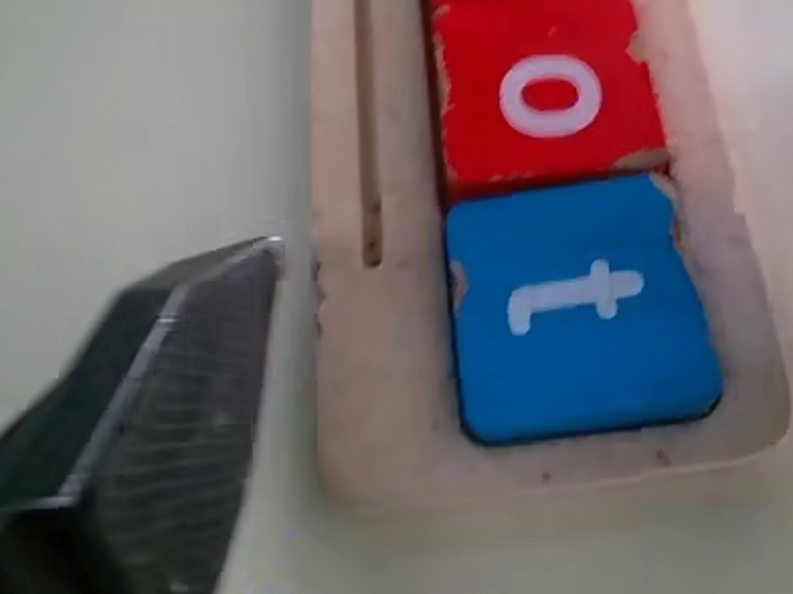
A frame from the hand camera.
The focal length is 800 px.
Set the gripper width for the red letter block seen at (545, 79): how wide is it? 29 mm
